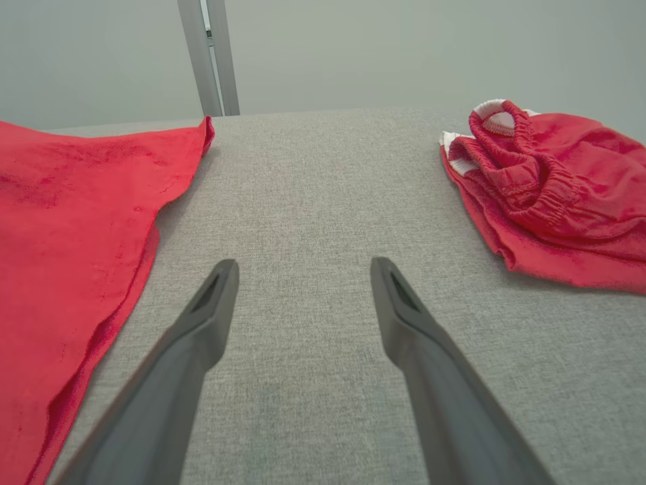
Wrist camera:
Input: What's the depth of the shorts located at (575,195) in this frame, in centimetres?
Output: 19.6
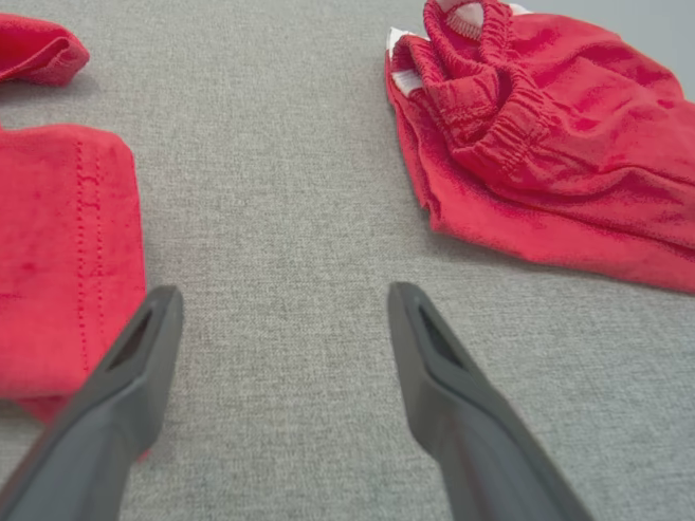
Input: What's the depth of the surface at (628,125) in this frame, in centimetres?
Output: 22.2
